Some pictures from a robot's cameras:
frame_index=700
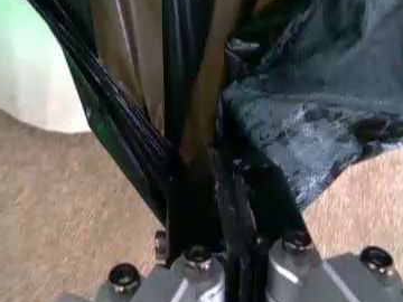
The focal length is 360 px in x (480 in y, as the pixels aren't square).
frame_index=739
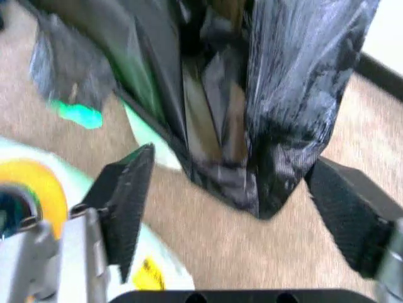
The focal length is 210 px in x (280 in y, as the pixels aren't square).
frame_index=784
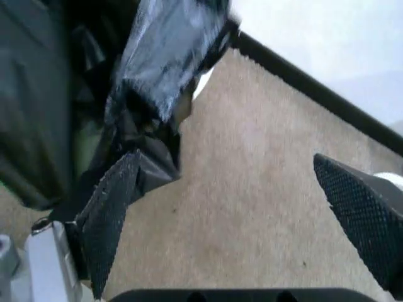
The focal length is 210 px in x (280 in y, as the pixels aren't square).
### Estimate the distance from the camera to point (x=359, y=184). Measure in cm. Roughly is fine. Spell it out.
eight centimetres

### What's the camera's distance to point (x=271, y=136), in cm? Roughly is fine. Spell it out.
fifty-seven centimetres

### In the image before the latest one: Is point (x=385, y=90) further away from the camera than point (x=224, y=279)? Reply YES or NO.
YES

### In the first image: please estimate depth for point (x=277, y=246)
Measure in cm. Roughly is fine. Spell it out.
nine centimetres

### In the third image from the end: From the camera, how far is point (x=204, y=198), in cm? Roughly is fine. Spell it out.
twelve centimetres

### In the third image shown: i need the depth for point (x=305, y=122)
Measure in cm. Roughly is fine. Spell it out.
sixty-three centimetres

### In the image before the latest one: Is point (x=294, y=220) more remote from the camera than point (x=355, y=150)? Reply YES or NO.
NO

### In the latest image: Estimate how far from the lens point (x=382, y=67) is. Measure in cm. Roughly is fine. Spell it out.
fifty-five centimetres

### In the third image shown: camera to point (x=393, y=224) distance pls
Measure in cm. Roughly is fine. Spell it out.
seven centimetres

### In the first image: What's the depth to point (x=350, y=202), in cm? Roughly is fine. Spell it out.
forty-three centimetres

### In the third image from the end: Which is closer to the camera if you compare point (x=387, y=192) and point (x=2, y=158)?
point (x=2, y=158)

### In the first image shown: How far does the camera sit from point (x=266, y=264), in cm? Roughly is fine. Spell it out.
nine centimetres

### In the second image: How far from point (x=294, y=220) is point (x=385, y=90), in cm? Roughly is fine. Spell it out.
forty-five centimetres

